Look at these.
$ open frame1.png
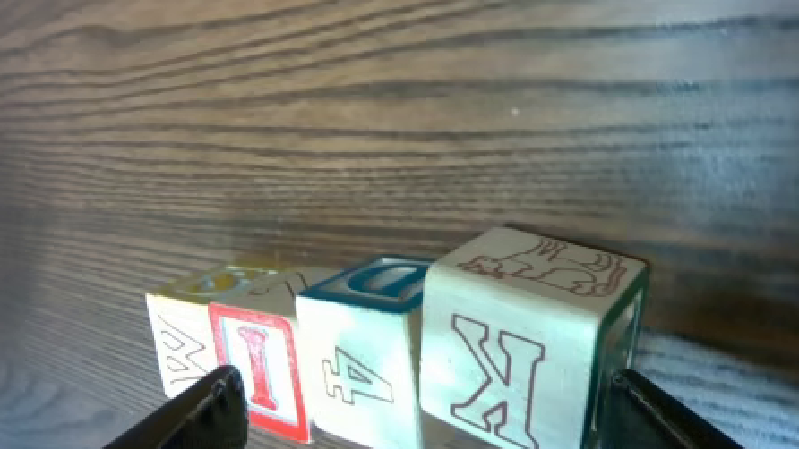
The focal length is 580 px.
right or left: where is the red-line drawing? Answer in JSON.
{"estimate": "right"}
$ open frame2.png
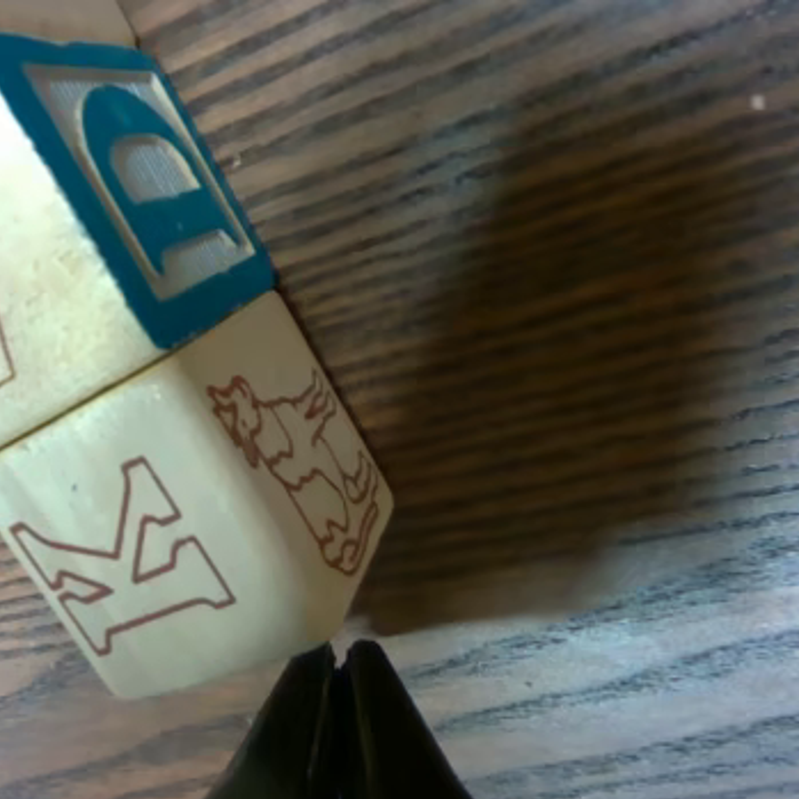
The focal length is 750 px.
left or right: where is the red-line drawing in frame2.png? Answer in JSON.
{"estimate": "left"}
